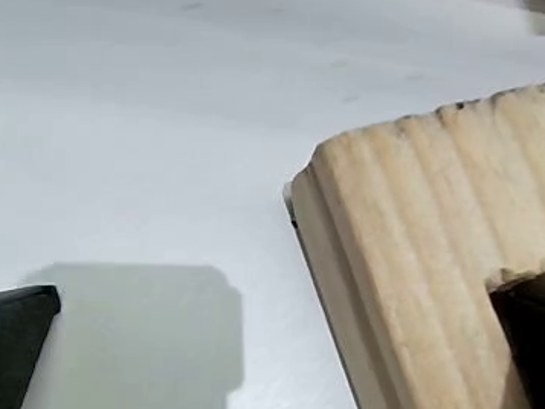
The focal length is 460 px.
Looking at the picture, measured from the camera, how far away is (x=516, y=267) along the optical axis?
90 millimetres

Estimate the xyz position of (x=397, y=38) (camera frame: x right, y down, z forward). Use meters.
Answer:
(0.035, -0.046, 0.139)

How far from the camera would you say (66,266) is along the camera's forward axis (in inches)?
4.09

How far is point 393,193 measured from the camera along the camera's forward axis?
92mm

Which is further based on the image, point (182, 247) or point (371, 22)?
point (371, 22)

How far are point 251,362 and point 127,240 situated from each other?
40 millimetres

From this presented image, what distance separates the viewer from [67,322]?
0.100 meters

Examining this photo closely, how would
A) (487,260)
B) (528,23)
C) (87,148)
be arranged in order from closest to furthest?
1. (487,260)
2. (87,148)
3. (528,23)

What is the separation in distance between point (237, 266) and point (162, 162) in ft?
0.099

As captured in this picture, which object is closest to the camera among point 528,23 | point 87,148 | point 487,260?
point 487,260

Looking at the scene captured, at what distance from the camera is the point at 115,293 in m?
0.103

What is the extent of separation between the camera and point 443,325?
0.084 metres

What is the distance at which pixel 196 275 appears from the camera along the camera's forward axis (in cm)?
10.7

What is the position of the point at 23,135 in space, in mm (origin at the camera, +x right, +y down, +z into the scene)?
(-58, -16, 113)

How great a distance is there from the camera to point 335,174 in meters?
0.093

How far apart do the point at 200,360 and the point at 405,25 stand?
4.29 inches

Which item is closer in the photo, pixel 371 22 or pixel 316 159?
pixel 316 159

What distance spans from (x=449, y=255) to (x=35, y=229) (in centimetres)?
8.9

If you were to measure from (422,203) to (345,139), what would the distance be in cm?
2.0

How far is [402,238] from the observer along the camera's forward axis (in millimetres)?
89

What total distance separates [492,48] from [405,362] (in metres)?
0.105

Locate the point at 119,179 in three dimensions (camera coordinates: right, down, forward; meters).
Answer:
(-0.035, -0.005, 0.110)
